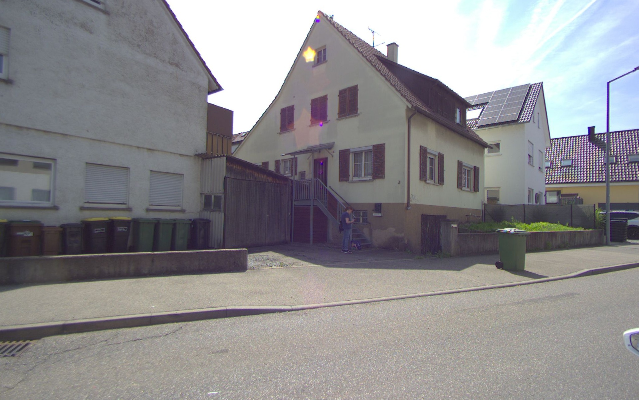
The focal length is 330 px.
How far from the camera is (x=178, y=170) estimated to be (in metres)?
12.0

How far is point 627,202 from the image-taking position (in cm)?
2129

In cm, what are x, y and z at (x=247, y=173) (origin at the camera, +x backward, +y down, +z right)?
(-1280, -108, -291)

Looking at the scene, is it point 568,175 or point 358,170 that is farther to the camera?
point 568,175

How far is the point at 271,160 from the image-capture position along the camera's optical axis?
57.8 ft

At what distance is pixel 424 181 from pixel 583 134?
27.5 meters

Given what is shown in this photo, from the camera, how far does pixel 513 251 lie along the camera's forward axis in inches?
339

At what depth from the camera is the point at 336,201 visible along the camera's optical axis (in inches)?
511

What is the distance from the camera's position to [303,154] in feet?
52.2

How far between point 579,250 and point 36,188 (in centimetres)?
1796

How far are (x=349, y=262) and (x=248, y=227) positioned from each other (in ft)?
16.8

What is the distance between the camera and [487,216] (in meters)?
19.0

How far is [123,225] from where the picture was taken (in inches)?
387

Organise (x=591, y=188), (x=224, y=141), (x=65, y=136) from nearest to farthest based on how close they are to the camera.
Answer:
(x=65, y=136) < (x=224, y=141) < (x=591, y=188)

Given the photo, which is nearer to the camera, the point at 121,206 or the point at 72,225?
the point at 72,225

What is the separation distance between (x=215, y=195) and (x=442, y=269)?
8.17m

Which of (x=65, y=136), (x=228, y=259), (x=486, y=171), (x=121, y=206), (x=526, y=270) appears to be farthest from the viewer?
(x=486, y=171)

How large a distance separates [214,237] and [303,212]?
3.91 m

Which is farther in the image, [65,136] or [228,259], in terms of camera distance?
[65,136]

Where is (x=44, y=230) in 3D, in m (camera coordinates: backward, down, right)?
(-8.46, 0.68, -7.16)

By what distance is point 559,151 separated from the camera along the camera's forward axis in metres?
30.7

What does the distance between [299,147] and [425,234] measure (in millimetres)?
7159

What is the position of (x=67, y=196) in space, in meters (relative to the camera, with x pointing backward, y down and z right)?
(-9.26, -0.15, -7.20)
